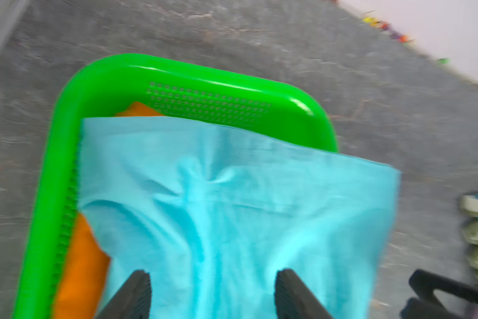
the teal cloth at (210, 205) distance along gripper axis - 9 cm
offset from gripper axis to the green basket at (189, 91) - left by 2 cm and up by 3 cm
remaining stroke from the fingertips to the green basket at (189, 91) - 17 cm
